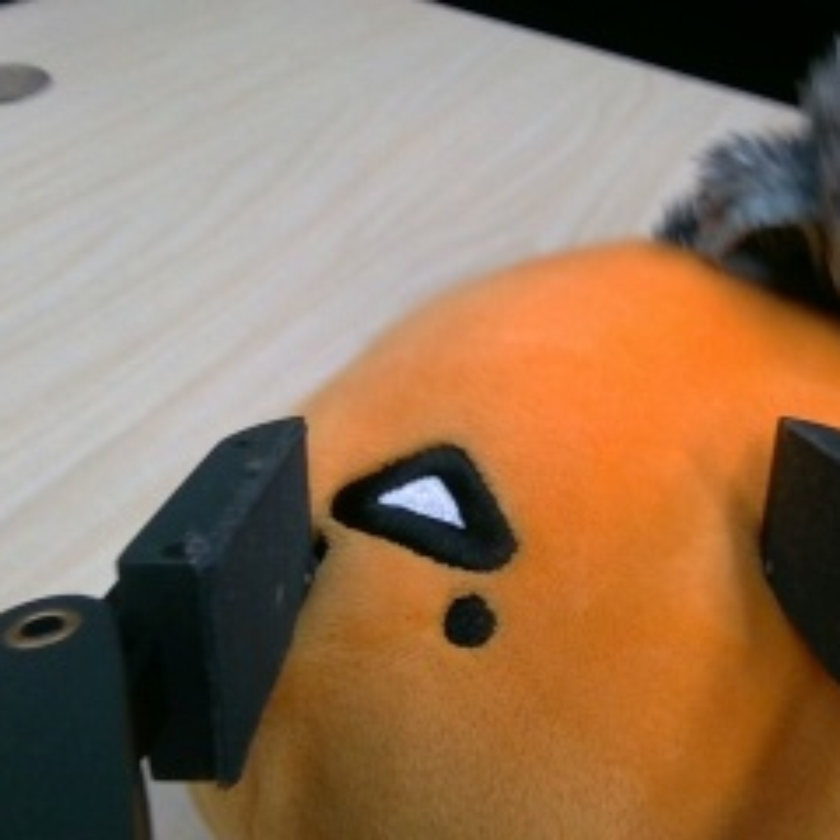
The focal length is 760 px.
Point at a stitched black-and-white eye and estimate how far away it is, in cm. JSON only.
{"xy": [425, 502], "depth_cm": 9.8}
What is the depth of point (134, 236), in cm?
29.2
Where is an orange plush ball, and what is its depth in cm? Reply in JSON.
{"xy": [551, 680], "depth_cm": 10.8}
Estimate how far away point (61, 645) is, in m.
0.06
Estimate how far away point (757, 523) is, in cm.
9.9
